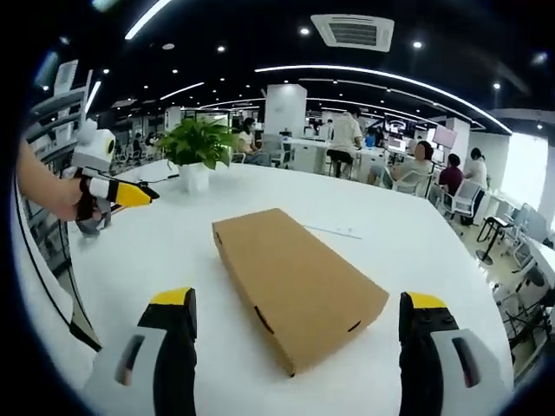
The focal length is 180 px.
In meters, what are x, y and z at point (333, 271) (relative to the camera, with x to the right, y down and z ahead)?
(0.058, 0.084, 0.242)

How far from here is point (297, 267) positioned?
0.813 feet

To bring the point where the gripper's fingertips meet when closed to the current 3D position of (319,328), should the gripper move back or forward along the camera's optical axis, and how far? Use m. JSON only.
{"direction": "forward", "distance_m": 0.033}

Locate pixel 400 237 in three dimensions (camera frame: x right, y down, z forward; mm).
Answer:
(341, 83, 501)

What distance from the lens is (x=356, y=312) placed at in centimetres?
17.9

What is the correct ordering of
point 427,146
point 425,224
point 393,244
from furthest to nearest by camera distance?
point 427,146 > point 425,224 > point 393,244

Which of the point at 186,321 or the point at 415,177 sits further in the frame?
the point at 415,177

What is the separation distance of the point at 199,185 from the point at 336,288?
0.724m

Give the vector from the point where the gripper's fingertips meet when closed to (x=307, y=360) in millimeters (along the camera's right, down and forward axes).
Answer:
(4, 89, 6)

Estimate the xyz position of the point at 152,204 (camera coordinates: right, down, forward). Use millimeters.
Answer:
(-568, -30, 586)

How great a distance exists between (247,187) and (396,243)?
637 millimetres

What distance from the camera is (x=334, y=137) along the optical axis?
2.480 m

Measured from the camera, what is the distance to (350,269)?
247mm

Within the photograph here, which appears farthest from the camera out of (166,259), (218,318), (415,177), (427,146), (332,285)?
(415,177)

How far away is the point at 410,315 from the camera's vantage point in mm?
71

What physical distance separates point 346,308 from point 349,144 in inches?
102.29

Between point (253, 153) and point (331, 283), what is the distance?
119.02 inches

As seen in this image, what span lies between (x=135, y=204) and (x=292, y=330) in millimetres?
222

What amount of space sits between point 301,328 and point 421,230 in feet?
1.993

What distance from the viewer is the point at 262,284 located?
213 mm

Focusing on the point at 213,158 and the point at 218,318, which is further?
the point at 213,158

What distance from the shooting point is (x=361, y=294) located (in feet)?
0.669

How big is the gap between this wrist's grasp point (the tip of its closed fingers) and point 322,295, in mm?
91

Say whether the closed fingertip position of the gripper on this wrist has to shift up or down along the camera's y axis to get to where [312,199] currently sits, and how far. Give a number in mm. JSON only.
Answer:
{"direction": "up", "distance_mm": 102}

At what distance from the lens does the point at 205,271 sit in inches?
13.12

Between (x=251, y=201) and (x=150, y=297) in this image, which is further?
(x=251, y=201)

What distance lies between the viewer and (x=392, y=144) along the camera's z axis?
2.810 m
